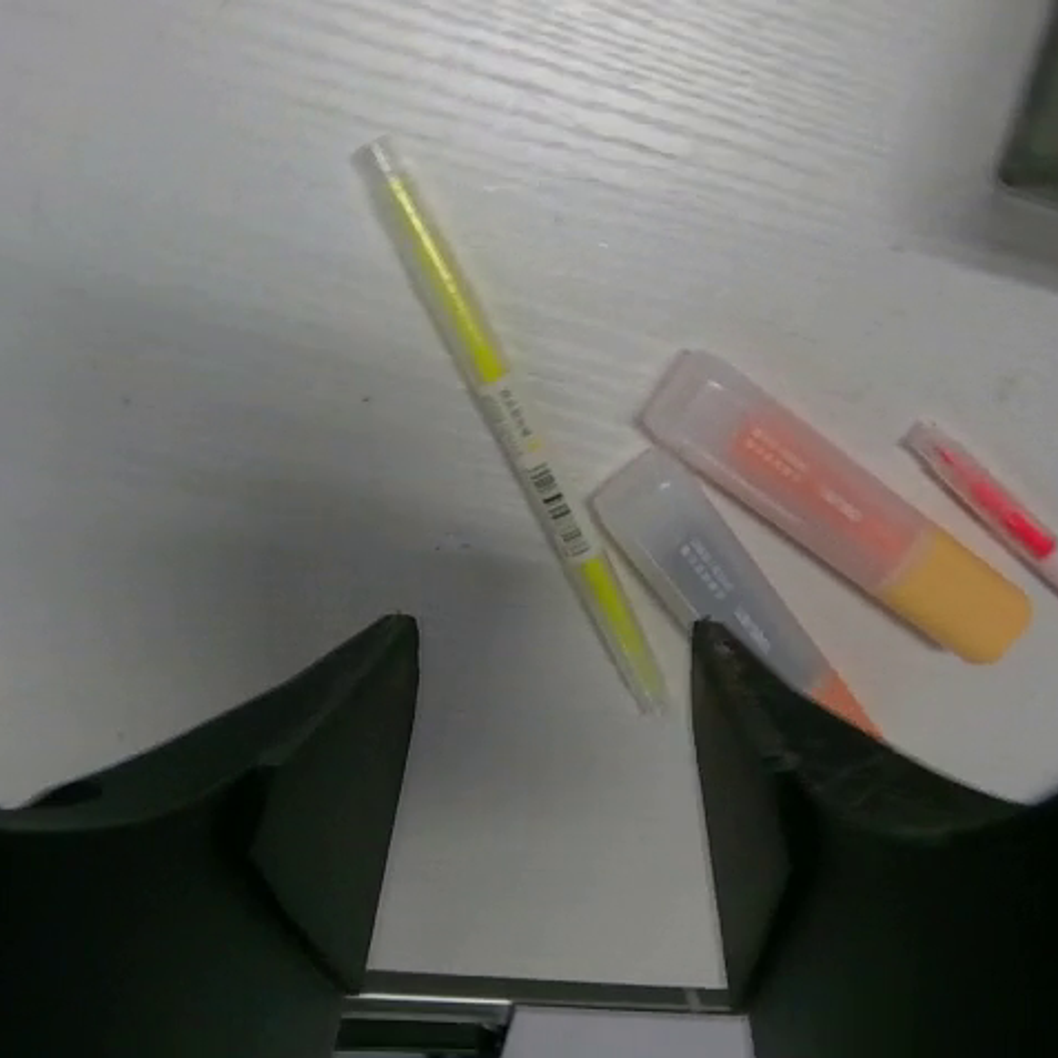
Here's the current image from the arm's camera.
| width of the orange-capped highlighter in scene (millimeters) | 24 |
| sensor-to-orange-capped highlighter distance (millimeters) | 199 |
